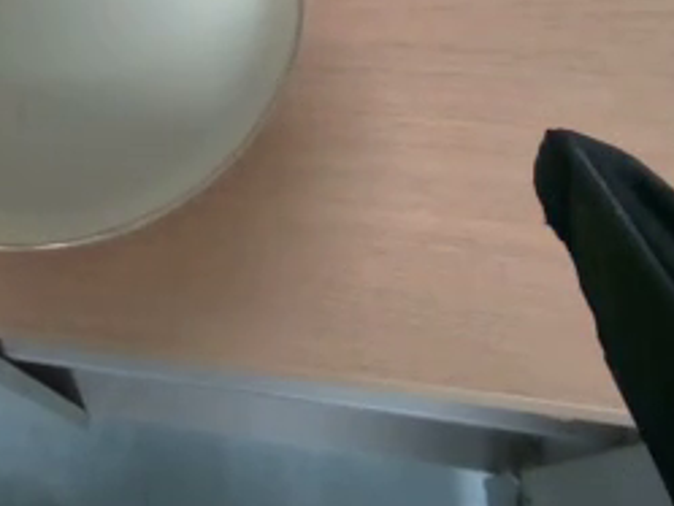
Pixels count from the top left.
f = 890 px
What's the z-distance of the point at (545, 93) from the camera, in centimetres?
Approximately 25.7 centimetres.
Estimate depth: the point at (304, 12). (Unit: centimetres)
The point at (304, 12) sits about 25.8 centimetres away.
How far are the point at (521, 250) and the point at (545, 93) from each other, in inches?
Looks like 1.9 inches.
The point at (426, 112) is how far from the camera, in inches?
I'd say 9.9 inches.
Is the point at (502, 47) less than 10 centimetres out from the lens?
No.
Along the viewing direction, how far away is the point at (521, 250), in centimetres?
About 24.1 centimetres from the camera.
